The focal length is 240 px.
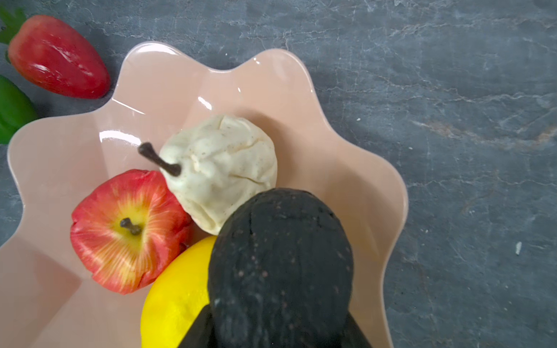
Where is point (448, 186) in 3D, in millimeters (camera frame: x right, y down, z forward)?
(132, 9, 193)

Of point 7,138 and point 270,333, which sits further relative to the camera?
point 7,138

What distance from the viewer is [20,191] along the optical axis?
15.2 centimetres

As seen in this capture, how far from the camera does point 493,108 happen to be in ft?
0.671

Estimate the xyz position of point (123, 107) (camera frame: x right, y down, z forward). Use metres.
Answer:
(-0.112, -0.045, 0.172)

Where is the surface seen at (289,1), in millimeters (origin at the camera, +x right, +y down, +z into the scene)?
(10, -161, 243)

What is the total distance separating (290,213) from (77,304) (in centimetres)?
17.5

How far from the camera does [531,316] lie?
0.559 feet

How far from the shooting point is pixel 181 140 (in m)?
0.111

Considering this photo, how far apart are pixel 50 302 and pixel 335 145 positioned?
0.207 metres

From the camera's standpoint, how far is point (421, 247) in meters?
0.184

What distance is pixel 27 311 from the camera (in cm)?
14.3

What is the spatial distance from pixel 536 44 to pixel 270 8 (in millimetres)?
236

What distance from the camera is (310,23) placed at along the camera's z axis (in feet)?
0.770

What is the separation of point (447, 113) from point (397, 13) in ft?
0.330

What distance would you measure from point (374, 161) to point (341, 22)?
6.33 inches

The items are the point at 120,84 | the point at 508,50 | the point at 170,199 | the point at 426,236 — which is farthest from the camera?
the point at 508,50

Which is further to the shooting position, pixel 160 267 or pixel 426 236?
pixel 426 236

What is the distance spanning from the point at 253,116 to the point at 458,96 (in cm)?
17.4

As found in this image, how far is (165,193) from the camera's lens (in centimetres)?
14.3

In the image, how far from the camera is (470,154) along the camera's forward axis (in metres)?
0.197

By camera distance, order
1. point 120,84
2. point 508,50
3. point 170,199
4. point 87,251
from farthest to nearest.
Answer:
1. point 508,50
2. point 120,84
3. point 170,199
4. point 87,251

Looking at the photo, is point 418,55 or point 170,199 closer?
point 170,199
